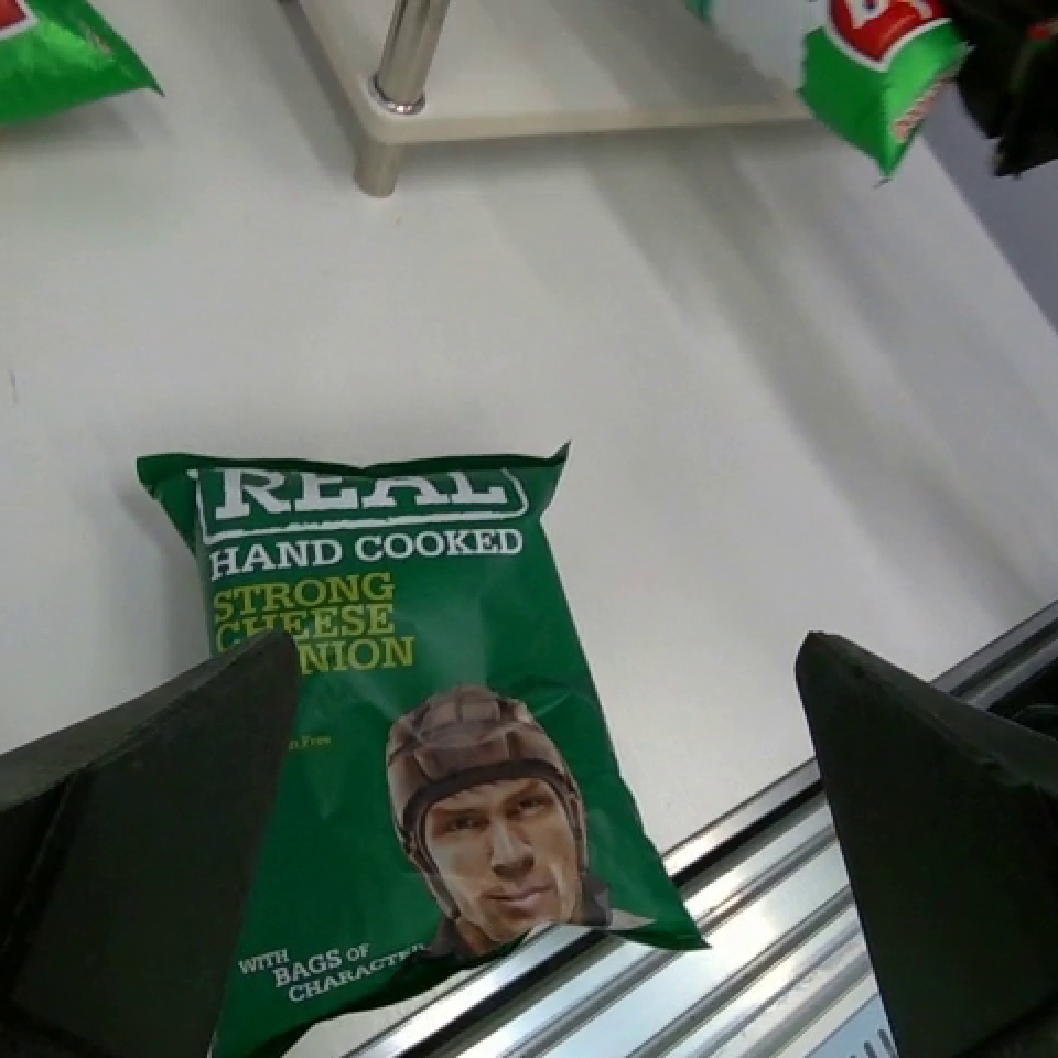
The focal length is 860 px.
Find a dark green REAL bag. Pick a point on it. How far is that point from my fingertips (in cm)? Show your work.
Where the fingertips would meet: pixel (554, 648), depth ≈ 14.9 cm
Dark green REAL bag: pixel (457, 814), depth ≈ 31.5 cm
Forward = object depth − fingertip depth = 31.5 − 14.9 = 16.6 cm
Right of the fingertips ≈ -3.8 cm
Down from the fingertips ≈ 8.3 cm
Distance = √(forward² + right² + down²) = √(16.6² + (-3.8)² + 8.3²) = 18.9 cm
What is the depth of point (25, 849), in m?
0.07
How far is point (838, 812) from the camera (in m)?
0.13
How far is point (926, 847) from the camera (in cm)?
9.9
